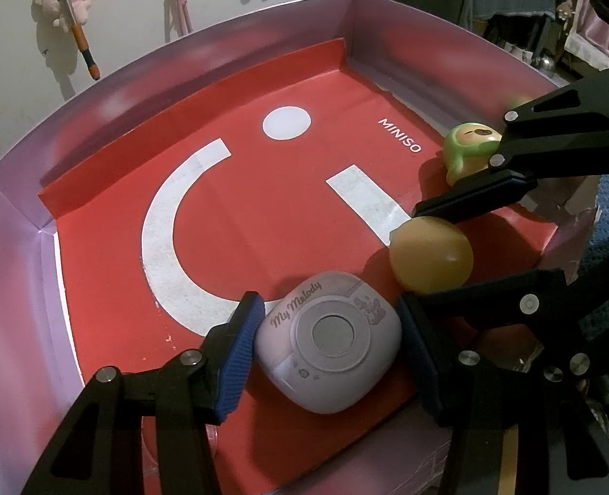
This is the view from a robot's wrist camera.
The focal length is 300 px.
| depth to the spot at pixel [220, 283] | 13.8 centimeters. |
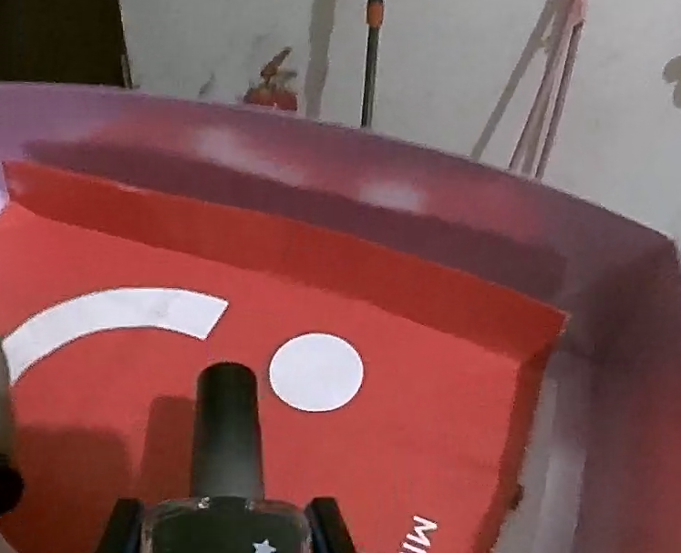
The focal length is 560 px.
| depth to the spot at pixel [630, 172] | 114.5 centimeters. |
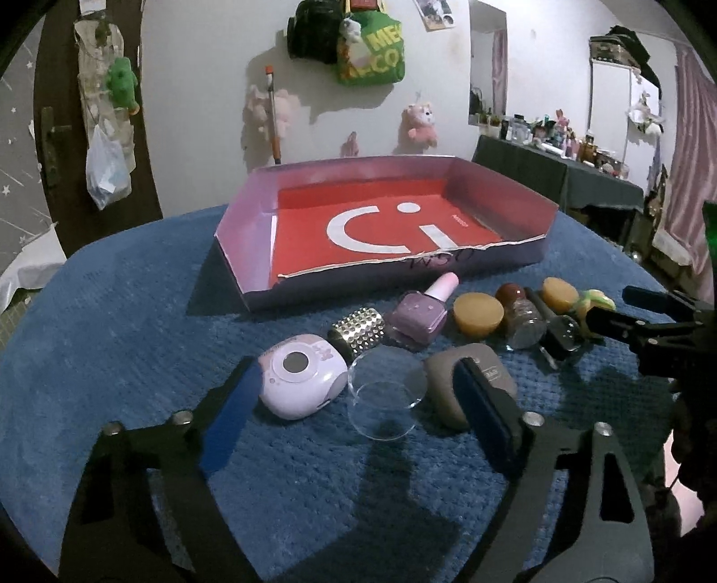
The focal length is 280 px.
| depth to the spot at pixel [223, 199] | 127.3 centimeters. |
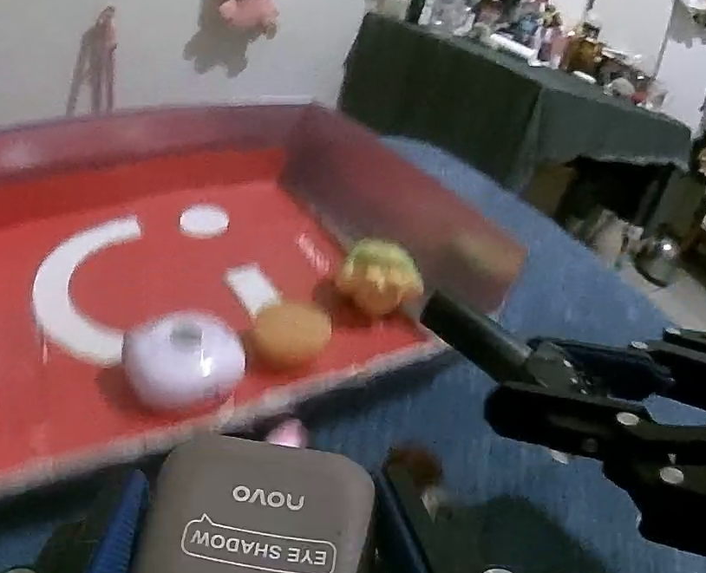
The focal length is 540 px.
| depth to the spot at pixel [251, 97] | 148.0 centimeters. |
